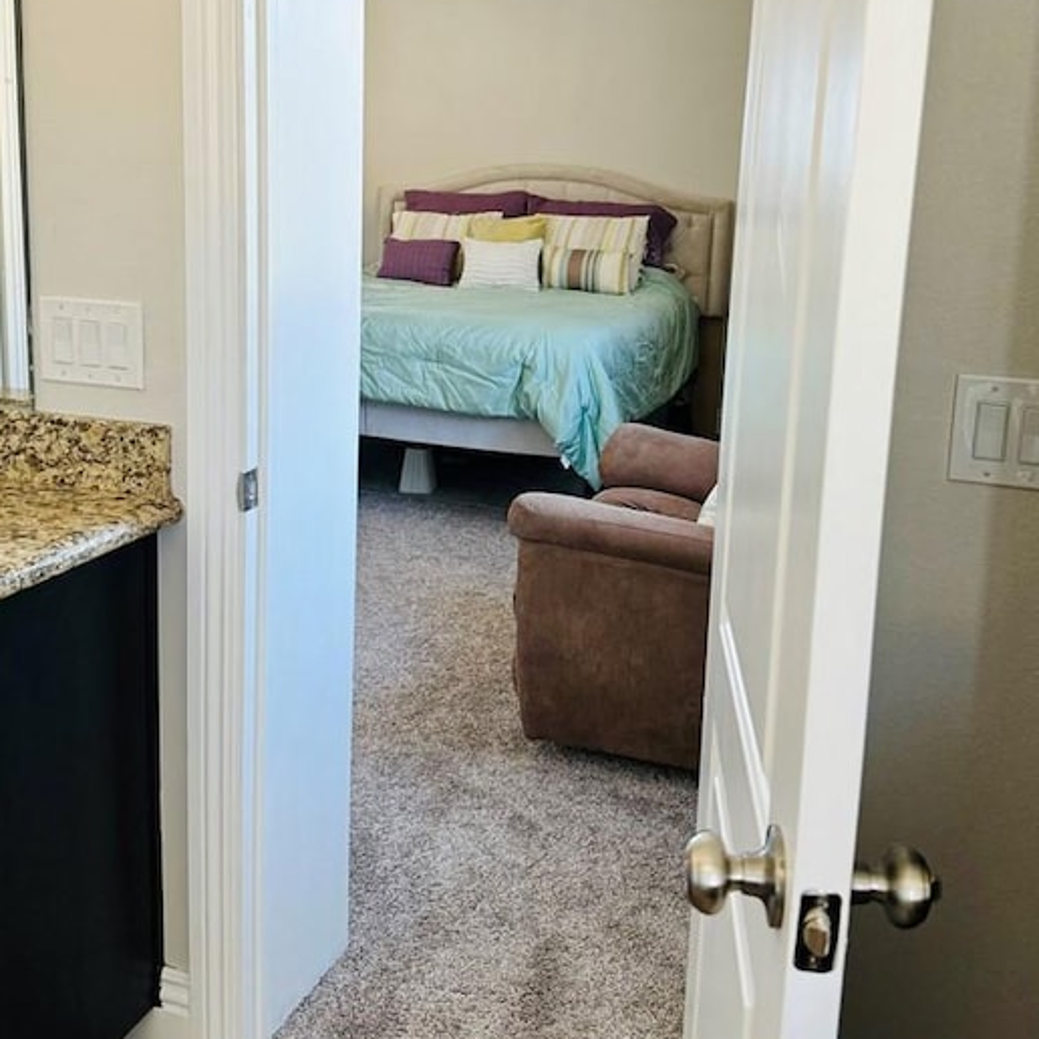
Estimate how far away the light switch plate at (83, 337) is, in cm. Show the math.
Edges: (35, 342), (144, 342)
Actual size ≈ 15.8 cm
Size in the image = 144 - 35 = 109 px
Focal length ≈ 1130 px
Distance = focal length × actual size / size in the image = 1130 × 15.8 / 109 = 163.8 cm
